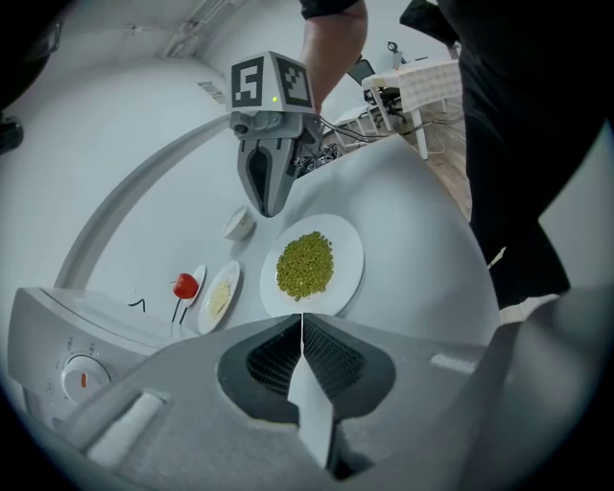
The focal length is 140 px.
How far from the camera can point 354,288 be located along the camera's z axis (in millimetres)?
141

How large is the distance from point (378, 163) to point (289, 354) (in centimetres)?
27.9

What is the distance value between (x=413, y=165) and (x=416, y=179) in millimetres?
33

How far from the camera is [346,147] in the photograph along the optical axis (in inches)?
66.49

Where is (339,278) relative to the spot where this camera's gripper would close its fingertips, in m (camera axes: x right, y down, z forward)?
(0.030, -0.012, 0.047)

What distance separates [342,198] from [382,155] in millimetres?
110

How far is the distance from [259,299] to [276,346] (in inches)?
6.26

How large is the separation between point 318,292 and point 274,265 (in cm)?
9.3

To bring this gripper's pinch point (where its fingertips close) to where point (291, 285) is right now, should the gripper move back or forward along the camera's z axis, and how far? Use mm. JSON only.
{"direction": "forward", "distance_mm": 77}

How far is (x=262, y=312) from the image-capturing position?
0.200 metres

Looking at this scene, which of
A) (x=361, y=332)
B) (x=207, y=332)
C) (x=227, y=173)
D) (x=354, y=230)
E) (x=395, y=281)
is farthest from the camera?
(x=227, y=173)

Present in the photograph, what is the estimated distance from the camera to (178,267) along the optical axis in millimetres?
922

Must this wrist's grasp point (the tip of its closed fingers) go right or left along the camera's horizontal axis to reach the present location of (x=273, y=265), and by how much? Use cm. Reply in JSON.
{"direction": "left", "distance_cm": 5.9}

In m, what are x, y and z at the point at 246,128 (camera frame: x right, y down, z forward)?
(-0.073, -0.141, 0.145)

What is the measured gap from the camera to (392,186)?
0.173 metres

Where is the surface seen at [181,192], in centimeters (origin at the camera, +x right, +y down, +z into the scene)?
(-112.7, -45.3, 104.9)

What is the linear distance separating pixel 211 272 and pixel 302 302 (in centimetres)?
37.2

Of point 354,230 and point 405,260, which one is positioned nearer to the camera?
point 405,260

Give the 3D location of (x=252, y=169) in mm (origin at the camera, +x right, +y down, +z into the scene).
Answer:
(-78, -108, 196)

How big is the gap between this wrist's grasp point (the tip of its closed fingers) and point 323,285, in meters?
0.055

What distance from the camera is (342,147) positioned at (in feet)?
5.673

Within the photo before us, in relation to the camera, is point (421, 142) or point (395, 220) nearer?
point (395, 220)

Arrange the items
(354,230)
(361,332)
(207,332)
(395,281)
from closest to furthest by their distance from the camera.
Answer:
(361,332) → (395,281) → (354,230) → (207,332)

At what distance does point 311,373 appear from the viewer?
118 mm

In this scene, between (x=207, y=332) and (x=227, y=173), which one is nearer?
(x=207, y=332)

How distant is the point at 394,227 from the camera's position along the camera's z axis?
147 millimetres

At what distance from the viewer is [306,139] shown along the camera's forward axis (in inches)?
6.39
